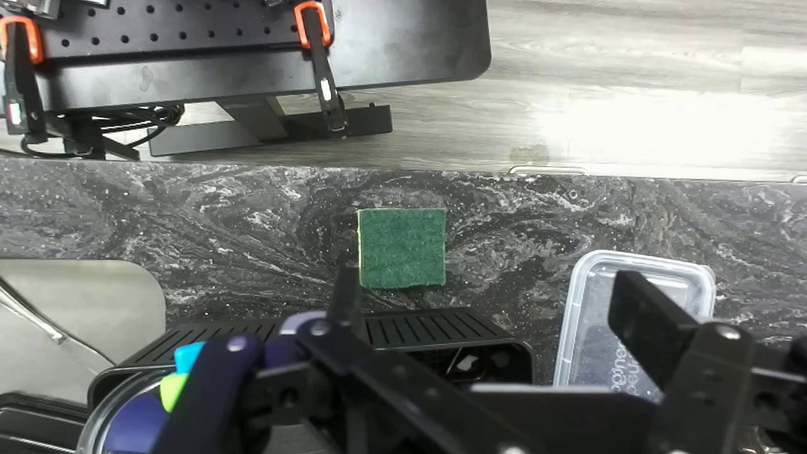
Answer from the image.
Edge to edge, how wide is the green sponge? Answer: 8.2 cm.
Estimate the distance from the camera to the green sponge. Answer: 43.0 cm.
